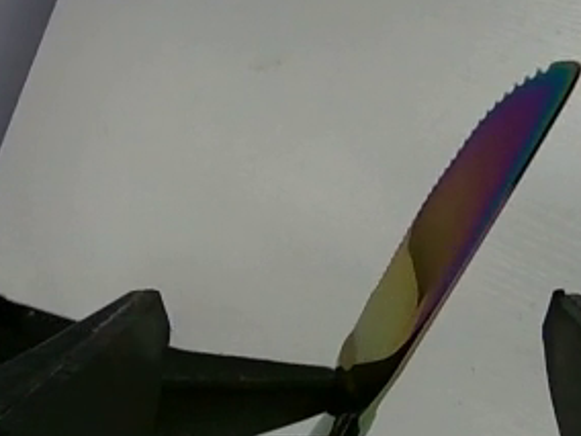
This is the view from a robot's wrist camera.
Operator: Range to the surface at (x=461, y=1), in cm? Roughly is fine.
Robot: 43 cm.
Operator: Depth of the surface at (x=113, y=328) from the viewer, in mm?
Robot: 124 mm.
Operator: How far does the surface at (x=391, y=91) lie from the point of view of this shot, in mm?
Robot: 447 mm.
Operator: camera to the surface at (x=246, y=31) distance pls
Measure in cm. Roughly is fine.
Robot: 53 cm.
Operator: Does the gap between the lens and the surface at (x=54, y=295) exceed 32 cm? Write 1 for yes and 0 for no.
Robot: 1
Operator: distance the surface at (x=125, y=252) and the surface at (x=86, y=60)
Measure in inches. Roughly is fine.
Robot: 7 in.
